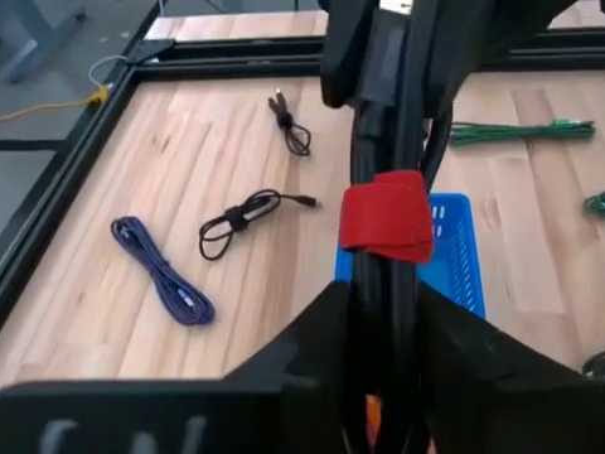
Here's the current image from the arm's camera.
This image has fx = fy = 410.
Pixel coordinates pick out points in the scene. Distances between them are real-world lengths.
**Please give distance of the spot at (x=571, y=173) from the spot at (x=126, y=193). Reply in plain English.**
Best guess: 50.6cm.

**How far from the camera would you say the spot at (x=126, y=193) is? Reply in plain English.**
49.8cm, roughly.

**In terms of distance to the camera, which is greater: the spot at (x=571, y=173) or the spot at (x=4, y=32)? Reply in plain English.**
The farther one is the spot at (x=4, y=32).

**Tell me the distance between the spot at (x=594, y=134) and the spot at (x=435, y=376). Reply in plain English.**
Straight line: 50.0cm.

